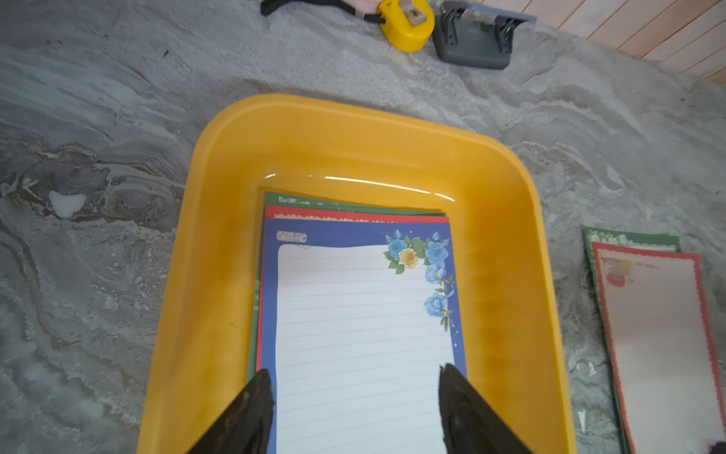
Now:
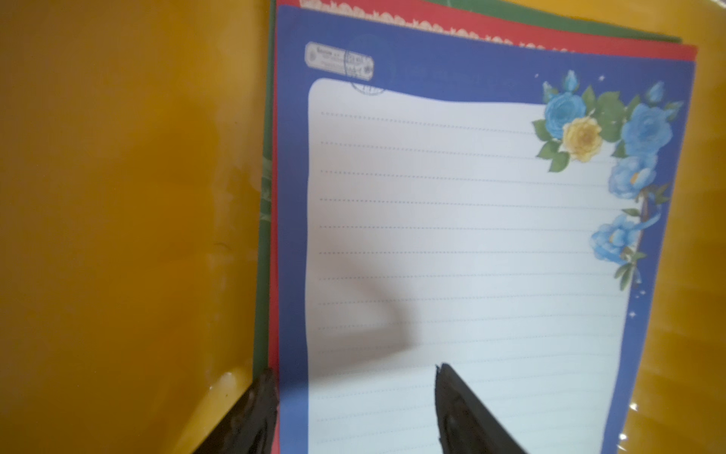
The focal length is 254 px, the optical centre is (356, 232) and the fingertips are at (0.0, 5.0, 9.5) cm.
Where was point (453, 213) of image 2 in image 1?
[350, 298]
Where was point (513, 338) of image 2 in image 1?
[392, 365]
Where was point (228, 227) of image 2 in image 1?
[237, 314]
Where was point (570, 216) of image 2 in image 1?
[410, 294]
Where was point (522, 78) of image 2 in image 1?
[375, 234]
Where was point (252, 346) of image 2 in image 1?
[247, 377]
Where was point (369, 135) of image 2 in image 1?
[306, 266]
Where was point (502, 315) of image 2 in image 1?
[384, 352]
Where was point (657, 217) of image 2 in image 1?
[453, 291]
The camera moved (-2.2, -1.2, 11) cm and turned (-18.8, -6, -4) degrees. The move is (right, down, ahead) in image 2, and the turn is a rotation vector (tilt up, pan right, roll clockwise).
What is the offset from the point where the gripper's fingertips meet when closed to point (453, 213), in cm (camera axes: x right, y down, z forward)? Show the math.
Same point in image 1: (350, 298)
Lens distortion: small
With the camera's turn undone = (350, 298) rotated by (18.8, 6, 4) degrees = (375, 214)
Disparity in x = 375 - 453 = -78 px
Pixels from centre = 375 - 356 = 19 px
Depth = (focal length × move right - pixels from centre × move ahead) / disparity = (254 × (-2.2) - 19 × 11) / (-78) = (-558.8 - 209) / (-78) = -767.8 / (-78) = 9.8 cm
Right of the camera = (x - centre x) × depth / focal length = (453 - 356) × 9.8 / 254 = 3.7 cm
Down from the camera = (y - centre y) × depth / focal length = (213 - 232) × 9.8 / 254 = -0.7 cm
Offset = (right, down, depth) - fingertips = (3.7, -0.7, 9.8) - (0.0, 5.0, 9.5) = (3.7, -5.7, 0.3) cm
Between the fingers? no
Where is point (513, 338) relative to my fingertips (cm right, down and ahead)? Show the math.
Same point in image 1: (392, 365)
Lens distortion: small
With the camera's turn undone = (392, 365) rotated by (18.8, 6, 4) degrees = (409, 276)
Disparity in x = 409 - 513 = -104 px
Pixels from centre = 409 - 356 = 53 px
Depth = (focal length × move right - pixels from centre × move ahead) / disparity = (254 × (-2.2) - 53 × 11) / (-104) = (-558.8 - 583) / (-104) = -1141.8 / (-104) = 11.0 cm
Right of the camera ≈ 6.8 cm
Down from the camera ≈ 4.3 cm
Offset = (right, down, depth) - fingertips = (6.8, 4.3, 11.0) - (0.0, 5.0, 9.5) = (6.8, -0.7, 1.5) cm
Between the fingers? no
